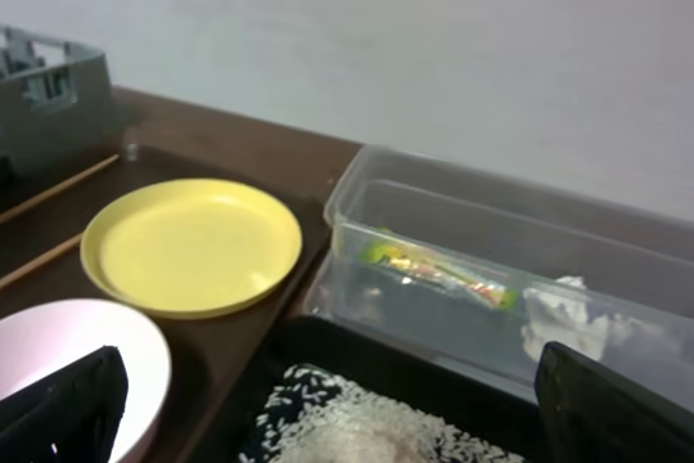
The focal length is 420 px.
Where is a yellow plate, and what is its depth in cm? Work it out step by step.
Position in the image: (190, 246)
Edge pixels: (81, 248), (300, 248)
Size in pixels = 300 − 81 = 219 px
Real size ≈ 18.2 cm
Depth = focal length × real size / size in pixels = 420 × 18.2 / 219 = 34.9 cm
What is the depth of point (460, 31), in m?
0.511
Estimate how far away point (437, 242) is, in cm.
39.6
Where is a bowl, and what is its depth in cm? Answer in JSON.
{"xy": [41, 338], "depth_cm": 25.3}
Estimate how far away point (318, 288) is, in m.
0.354
